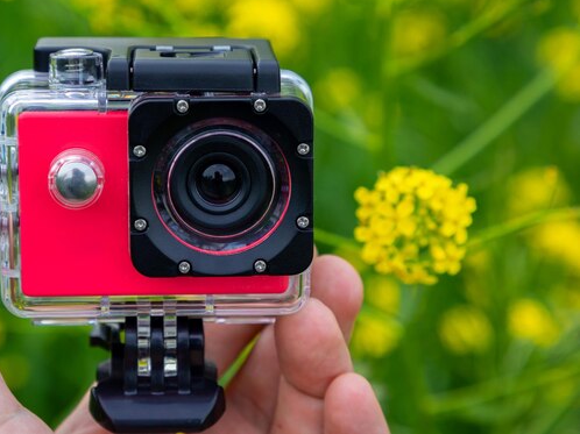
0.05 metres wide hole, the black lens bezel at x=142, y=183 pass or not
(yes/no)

yes

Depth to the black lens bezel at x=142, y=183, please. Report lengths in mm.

I'd say 356 millimetres.

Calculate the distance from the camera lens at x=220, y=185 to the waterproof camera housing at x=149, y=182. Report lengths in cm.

They're about 1.5 centimetres apart.

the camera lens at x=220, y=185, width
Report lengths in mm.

28 millimetres wide.

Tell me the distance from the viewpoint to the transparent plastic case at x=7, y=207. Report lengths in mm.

That's 367 millimetres.

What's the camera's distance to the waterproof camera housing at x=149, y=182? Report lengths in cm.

35.6 centimetres, roughly.

